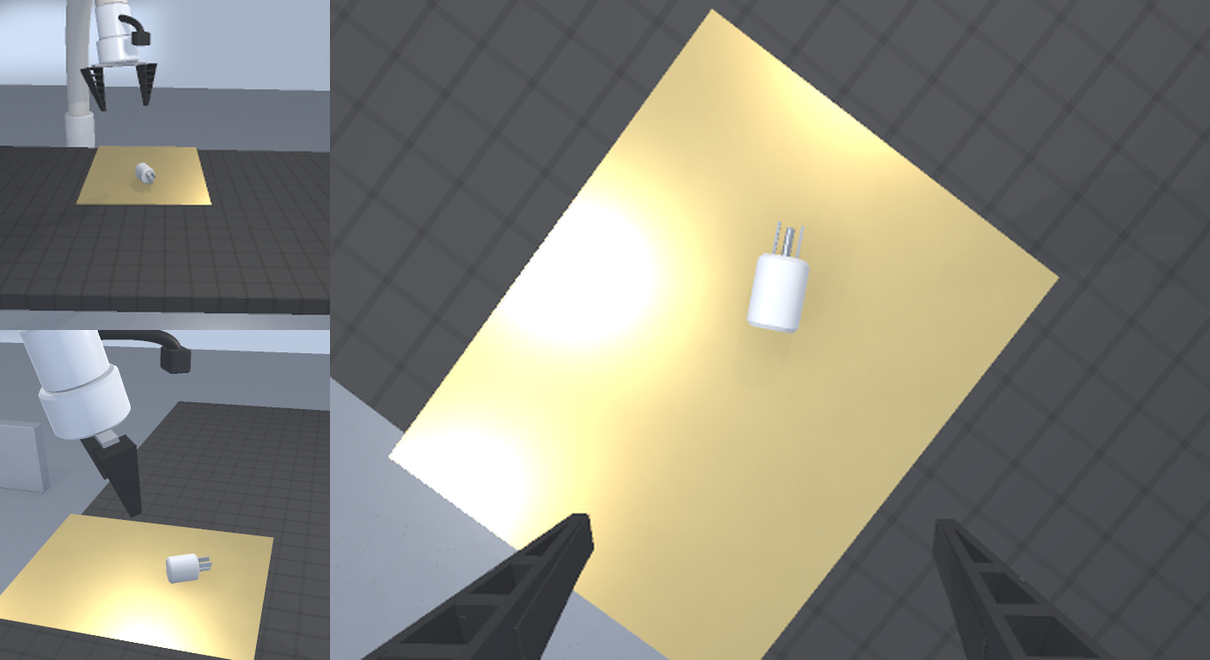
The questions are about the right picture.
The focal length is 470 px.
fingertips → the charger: 0.13 m
